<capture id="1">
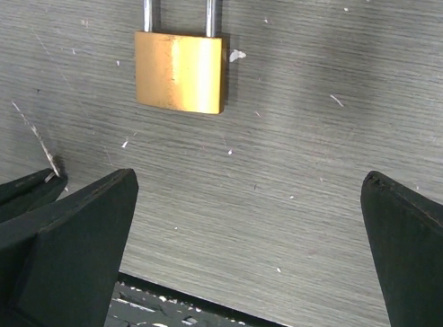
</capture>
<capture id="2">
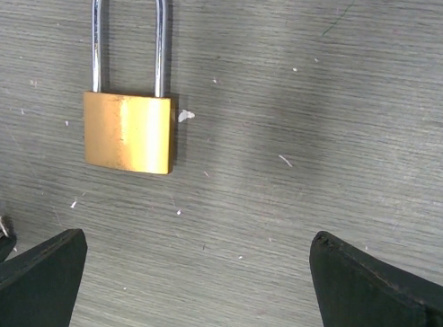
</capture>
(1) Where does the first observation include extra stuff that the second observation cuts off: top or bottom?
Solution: Bottom.
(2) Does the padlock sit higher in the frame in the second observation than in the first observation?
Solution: No.
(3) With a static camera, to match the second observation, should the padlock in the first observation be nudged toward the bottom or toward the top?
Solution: Toward the bottom.
